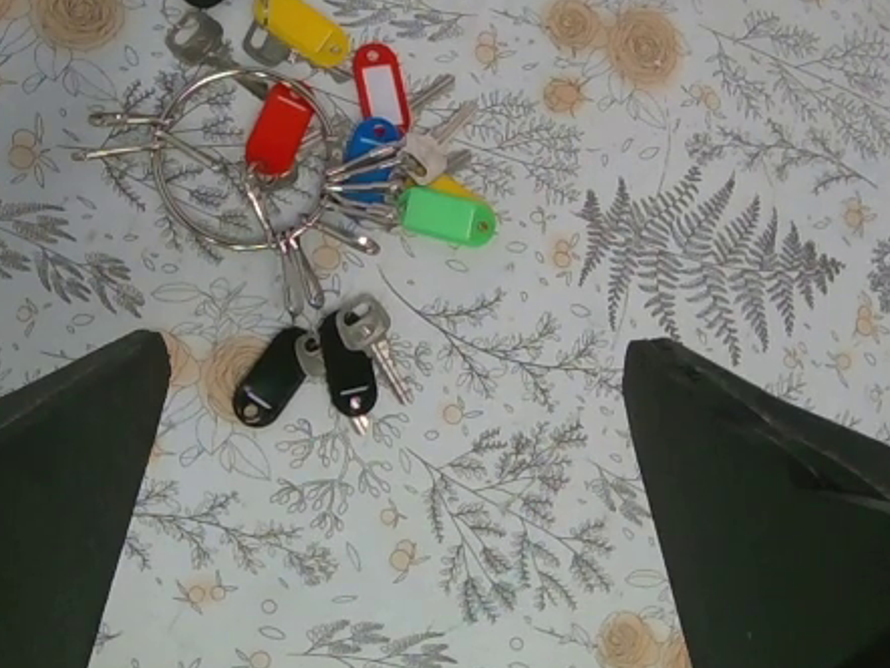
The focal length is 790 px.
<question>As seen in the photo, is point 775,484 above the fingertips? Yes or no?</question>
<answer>No.</answer>
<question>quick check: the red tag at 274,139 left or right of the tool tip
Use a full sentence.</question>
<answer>To bring the tool in line with the red tag at 274,139, nudge it left.</answer>
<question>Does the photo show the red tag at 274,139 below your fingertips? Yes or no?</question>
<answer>No.</answer>
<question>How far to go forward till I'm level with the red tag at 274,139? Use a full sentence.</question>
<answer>The forward distance from the fingertips along the gripper's pointing direction to the red tag at 274,139 is 18.5 cm.</answer>
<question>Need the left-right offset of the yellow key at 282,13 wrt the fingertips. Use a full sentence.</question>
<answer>To line the gripper up with the yellow key at 282,13, it needs to move 5.6 cm left.</answer>
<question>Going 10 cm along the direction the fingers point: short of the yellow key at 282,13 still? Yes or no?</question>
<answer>Yes.</answer>
